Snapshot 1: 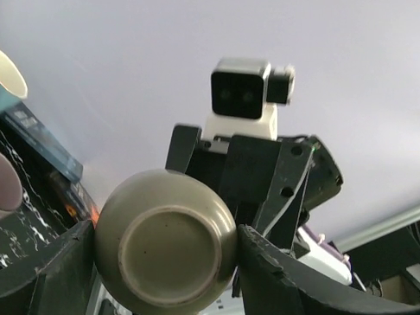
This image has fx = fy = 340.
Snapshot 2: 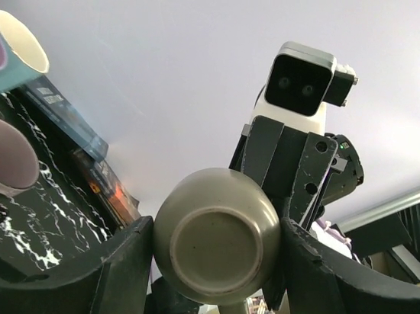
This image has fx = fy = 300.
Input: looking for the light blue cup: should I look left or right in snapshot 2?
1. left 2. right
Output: 1
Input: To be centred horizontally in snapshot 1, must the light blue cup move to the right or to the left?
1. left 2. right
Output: 2
